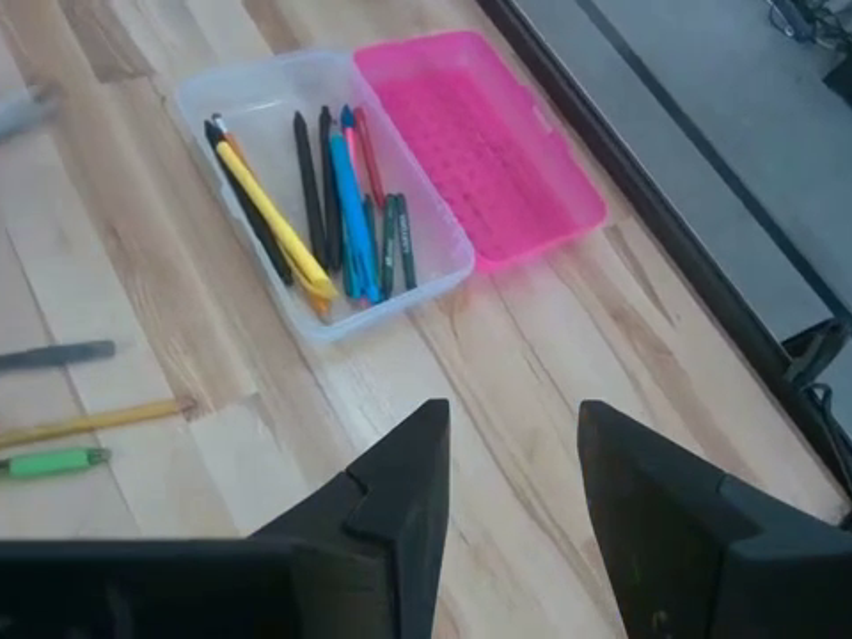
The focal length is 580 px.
Measured along the approach axis, the fingertips are short of the green pen at 39,464 by 16.1 centimetres.
Horizontally, the green pen at 39,464 is offset from the gripper to the left.
Moving straight along its axis, the tool tip reaches the level of the yellow marker at 315,281 after 26.9 centimetres.
According to the wrist camera, the green pen at 39,464 sits relative to the claw's center line at 12.1 centimetres down.
To reach the yellow marker at 315,281, the hand has to go left.
